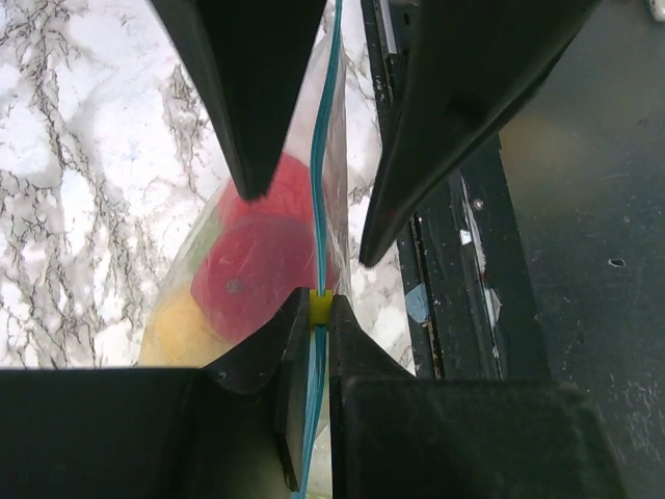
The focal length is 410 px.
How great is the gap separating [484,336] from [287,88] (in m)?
0.36

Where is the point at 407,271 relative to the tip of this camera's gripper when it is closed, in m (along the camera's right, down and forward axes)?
(0.082, -0.001, 0.275)

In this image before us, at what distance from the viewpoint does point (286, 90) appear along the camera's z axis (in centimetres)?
12.1

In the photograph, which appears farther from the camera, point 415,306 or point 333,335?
point 415,306

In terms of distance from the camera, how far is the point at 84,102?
0.37 m

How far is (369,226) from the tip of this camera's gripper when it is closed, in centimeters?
4.5

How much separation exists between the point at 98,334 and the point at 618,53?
753 millimetres

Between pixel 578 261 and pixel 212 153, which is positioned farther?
pixel 578 261

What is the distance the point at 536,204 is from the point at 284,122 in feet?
1.42

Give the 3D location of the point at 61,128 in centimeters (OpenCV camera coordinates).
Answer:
(-24.1, -11.1, 35.5)

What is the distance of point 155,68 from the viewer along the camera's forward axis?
39.3cm

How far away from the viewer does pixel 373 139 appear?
44.1 cm

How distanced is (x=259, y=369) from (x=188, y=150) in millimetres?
347

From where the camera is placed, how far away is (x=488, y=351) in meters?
0.41

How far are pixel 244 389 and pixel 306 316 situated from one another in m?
0.06

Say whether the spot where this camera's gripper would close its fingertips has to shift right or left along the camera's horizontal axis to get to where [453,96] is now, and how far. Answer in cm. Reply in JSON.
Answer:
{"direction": "right", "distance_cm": 2.7}

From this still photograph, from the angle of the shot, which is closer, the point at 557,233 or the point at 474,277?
the point at 474,277

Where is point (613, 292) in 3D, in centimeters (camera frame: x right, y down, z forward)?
(32.9, 4.5, 47.7)

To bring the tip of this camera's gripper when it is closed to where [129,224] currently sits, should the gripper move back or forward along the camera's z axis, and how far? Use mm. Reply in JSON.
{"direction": "forward", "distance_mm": 201}

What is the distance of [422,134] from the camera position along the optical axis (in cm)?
8.1

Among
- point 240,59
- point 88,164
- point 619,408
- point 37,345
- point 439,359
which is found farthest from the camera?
point 619,408

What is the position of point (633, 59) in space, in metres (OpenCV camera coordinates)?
(0.442, -0.289, 0.597)

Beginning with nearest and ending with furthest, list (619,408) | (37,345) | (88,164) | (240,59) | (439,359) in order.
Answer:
(240,59), (37,345), (88,164), (439,359), (619,408)

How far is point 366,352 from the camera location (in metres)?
0.09

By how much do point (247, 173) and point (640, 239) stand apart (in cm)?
56.3

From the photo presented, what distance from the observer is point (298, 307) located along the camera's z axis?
0.416 ft

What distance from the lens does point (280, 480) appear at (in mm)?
90
